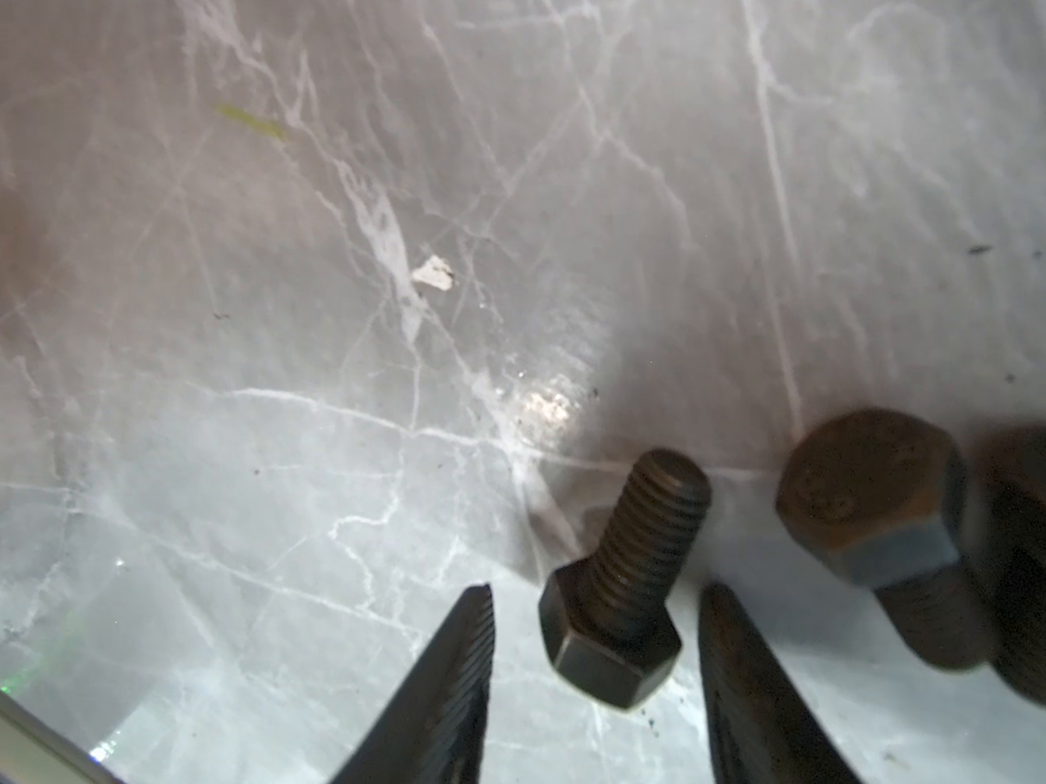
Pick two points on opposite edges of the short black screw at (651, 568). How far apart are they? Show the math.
Physical span ≈ 3.6 cm
Edge pixels: (567, 682), (711, 488)
Span in pixels = √((711 − 567)² + (682 − 488)²) = 242 px
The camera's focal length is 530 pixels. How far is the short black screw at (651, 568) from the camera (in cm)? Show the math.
Distance from the camera = focal length × physical span / span in pixels = 530 × 3.6 / 242 = 7.9 cm
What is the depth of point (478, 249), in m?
0.09
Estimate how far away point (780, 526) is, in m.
0.09
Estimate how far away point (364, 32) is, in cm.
8.7
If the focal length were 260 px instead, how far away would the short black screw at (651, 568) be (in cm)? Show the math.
Distance from the camera = focal length × physical span / span in pixels = 260 × 3.6 / 242 = 3.9 cm
